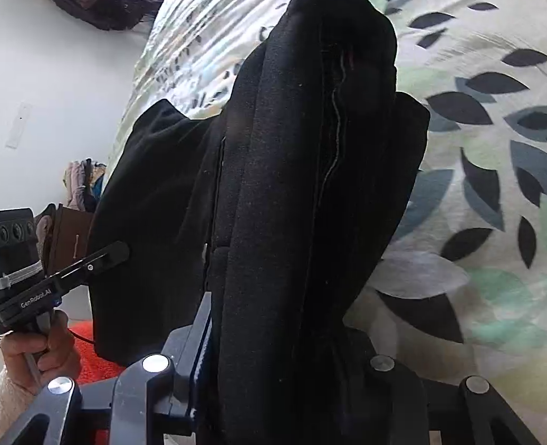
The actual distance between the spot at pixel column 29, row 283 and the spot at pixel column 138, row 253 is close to 12.8 centimeters.
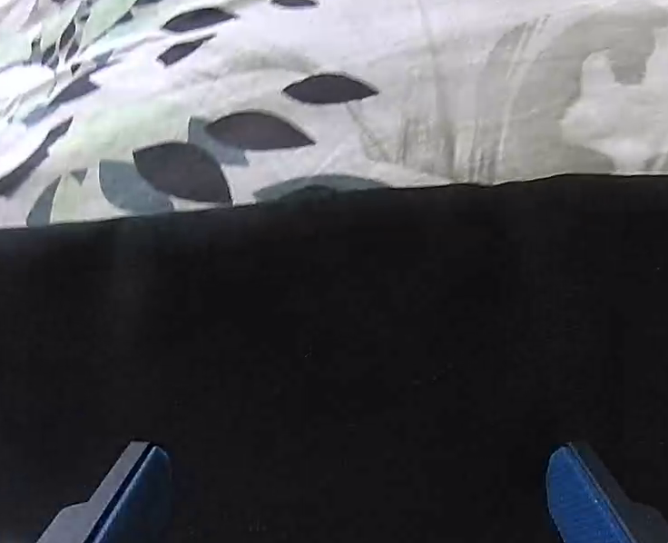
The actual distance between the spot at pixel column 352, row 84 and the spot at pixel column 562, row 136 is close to 7.1 centimeters.
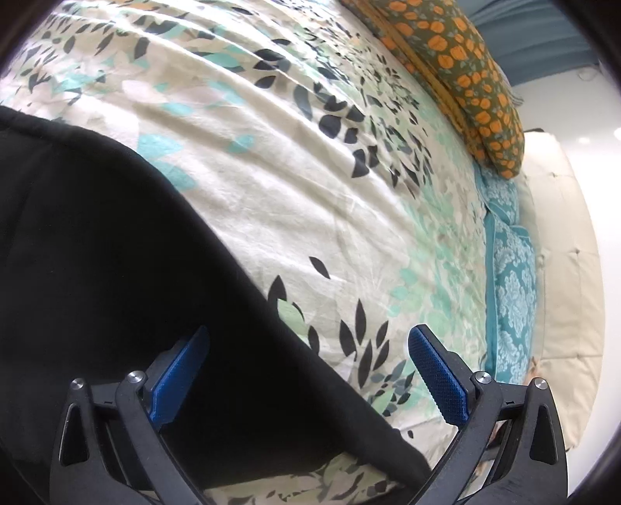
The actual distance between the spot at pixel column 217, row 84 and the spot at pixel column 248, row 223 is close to 12.5 centimeters.
